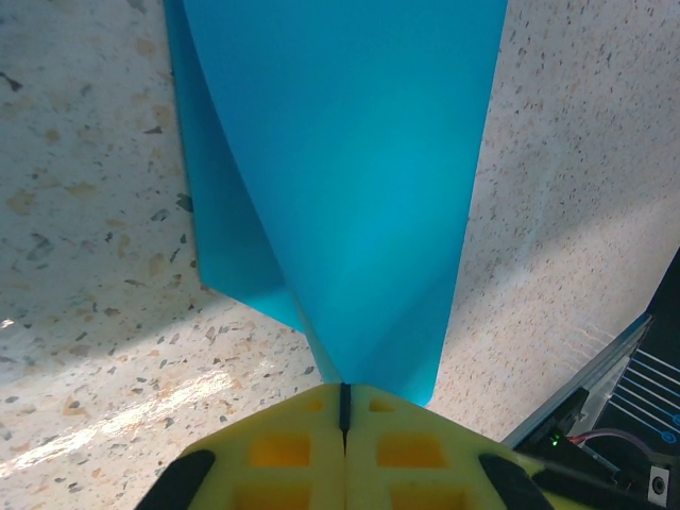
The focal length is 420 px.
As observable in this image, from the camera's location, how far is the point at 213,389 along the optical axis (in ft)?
0.375

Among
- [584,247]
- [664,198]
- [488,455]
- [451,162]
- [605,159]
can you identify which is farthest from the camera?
[664,198]

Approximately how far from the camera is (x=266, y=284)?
10.8 cm

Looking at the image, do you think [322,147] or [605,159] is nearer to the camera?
[322,147]

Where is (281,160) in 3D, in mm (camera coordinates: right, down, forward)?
(-14, -22, 96)

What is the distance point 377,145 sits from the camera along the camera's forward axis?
11.3cm

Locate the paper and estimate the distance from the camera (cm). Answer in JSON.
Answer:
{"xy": [351, 159], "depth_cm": 10.9}

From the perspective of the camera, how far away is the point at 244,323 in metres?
0.111

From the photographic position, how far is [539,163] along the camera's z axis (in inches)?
7.03

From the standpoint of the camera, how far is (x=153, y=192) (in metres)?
0.082

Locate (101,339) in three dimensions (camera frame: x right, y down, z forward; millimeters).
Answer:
(-51, 18, 88)

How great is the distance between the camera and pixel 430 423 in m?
0.071

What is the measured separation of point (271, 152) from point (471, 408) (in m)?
0.227

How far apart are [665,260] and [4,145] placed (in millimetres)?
597

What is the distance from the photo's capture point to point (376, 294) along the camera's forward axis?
0.458 feet

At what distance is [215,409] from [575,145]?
19.1 centimetres

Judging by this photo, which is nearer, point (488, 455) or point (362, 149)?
point (488, 455)

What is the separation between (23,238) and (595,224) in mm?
290
